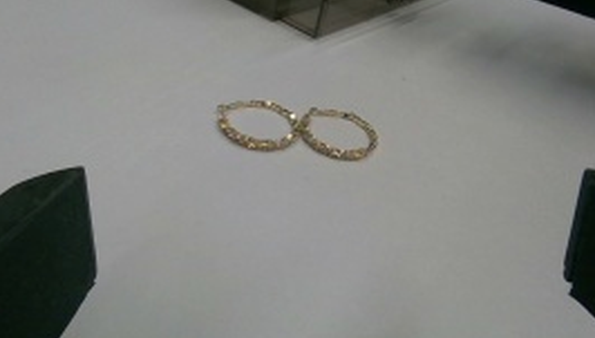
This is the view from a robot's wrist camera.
So how far away from us is the spot at pixel [515, 238] in this picture (cm)? No need to be exact. Number only.
23

Looking at this photo, is the earrings at pixel [294, 128] or the spot at pixel [584, 81] farther from where the picture was taken?
spot at pixel [584, 81]

Check whether the distance from the camera to the spot at pixel [50, 81] is below 30cm. Return a boolean.
True

The spot at pixel [432, 21] is how far from the camera (cm)? No need to be exact. Number only.
44

Depth estimate for the spot at pixel [551, 97], please. Answer in cm. No need to be exact. Number only.
36

